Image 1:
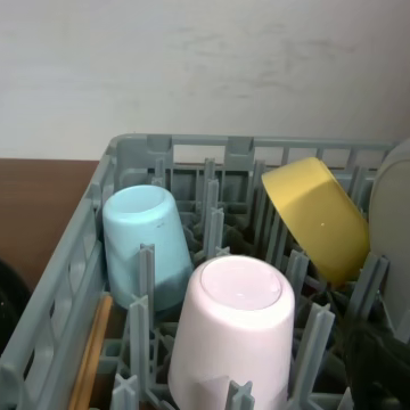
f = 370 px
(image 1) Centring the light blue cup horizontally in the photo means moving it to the right.
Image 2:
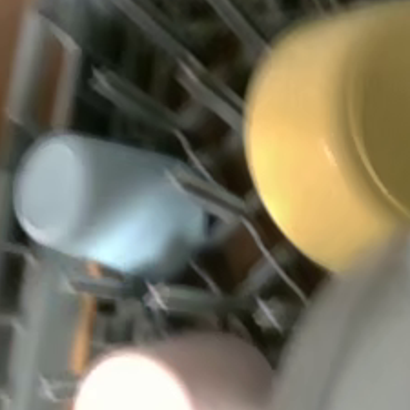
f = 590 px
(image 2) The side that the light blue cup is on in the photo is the left.
